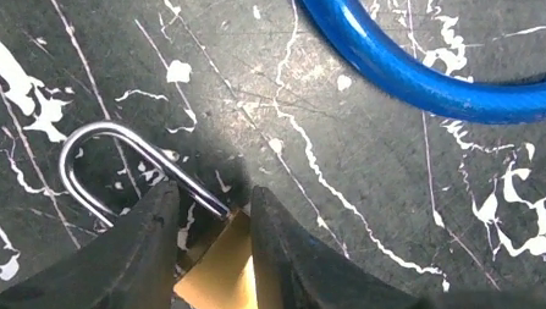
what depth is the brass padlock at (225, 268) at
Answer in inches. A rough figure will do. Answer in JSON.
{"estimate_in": 6}
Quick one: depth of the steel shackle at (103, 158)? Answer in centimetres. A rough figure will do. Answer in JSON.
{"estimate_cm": 14}
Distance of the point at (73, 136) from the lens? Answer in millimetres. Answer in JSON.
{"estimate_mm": 136}
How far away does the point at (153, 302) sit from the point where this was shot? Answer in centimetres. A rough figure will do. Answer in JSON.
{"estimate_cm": 9}
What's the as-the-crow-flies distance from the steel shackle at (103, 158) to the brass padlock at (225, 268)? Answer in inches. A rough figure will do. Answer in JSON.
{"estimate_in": 2}
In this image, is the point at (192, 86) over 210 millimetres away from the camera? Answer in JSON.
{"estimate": false}
